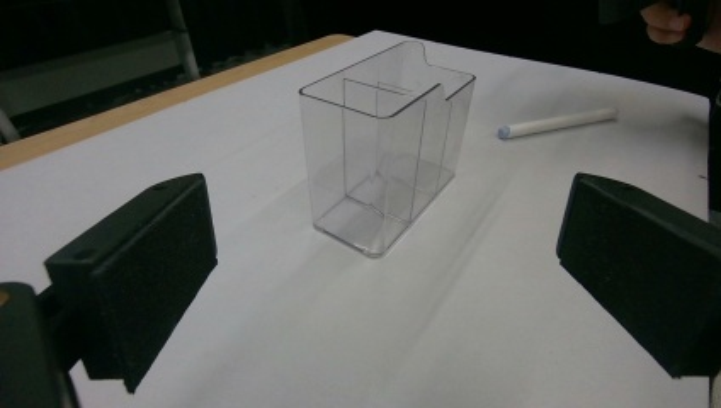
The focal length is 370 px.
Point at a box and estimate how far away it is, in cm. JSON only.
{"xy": [386, 153], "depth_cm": 19.8}
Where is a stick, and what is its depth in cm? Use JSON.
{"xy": [558, 123], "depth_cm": 38.4}
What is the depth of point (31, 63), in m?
1.415
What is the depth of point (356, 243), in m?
0.255
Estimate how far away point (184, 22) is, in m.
1.771
